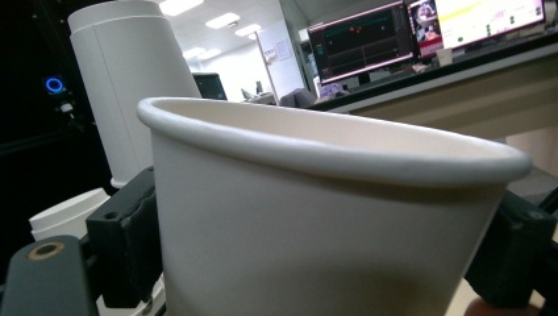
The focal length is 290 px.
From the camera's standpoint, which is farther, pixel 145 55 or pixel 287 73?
pixel 287 73

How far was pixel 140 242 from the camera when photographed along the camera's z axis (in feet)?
0.217

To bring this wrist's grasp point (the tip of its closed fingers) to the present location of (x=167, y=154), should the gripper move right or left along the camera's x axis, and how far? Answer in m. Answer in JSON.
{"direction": "left", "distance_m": 0.031}

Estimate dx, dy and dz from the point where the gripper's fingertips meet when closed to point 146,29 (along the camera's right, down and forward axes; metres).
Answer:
(-0.093, -0.089, 0.069)

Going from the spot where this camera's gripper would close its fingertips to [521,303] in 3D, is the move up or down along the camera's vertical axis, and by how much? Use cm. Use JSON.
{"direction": "down", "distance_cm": 2.9}

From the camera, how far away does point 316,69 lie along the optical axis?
179.5 centimetres

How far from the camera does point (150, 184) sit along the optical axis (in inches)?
2.95

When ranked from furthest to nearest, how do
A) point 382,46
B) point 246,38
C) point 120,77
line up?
1. point 246,38
2. point 382,46
3. point 120,77

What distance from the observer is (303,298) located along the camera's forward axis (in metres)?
0.054

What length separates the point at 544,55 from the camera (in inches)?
51.41

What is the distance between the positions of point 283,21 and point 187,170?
196.41 inches

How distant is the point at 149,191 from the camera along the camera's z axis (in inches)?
2.87

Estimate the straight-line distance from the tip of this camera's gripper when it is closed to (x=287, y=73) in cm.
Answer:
487.3

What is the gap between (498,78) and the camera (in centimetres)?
140.2

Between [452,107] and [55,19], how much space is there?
6.438 feet

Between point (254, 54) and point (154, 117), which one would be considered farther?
point (254, 54)

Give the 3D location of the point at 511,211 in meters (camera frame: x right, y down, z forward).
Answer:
(0.052, 0.012, 0.064)

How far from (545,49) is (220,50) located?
416.8 cm

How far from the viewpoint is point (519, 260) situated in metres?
0.064

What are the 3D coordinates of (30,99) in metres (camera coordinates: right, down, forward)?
(-1.014, -0.240, 1.164)

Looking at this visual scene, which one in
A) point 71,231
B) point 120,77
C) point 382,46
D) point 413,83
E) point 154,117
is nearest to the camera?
point 154,117

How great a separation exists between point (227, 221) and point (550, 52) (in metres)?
1.803

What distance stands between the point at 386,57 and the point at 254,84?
10.856 ft

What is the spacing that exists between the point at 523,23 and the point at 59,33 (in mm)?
2335

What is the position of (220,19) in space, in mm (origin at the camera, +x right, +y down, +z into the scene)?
(-907, -2188, 4489)

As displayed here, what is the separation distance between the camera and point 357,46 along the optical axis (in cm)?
176.9

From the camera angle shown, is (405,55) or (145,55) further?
(405,55)
